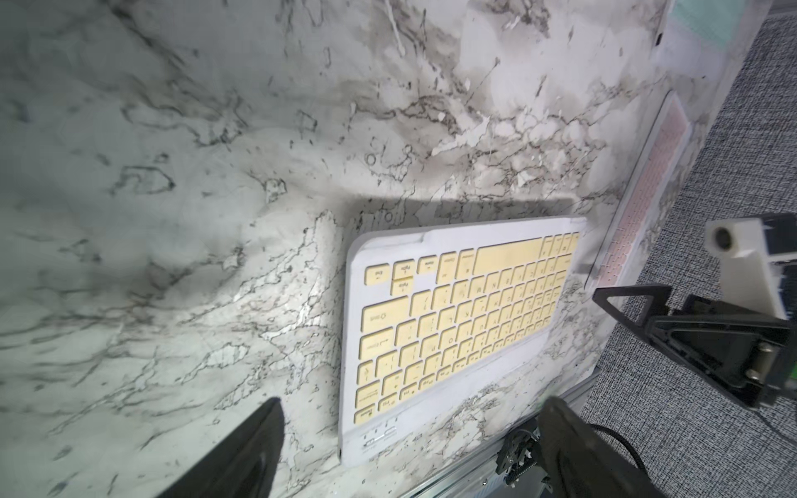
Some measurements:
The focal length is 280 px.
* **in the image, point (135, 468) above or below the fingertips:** below
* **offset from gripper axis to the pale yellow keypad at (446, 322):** right 2.7 cm, down 3.7 cm
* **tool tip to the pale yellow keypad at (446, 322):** 9.8 cm
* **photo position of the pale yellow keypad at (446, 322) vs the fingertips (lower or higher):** higher
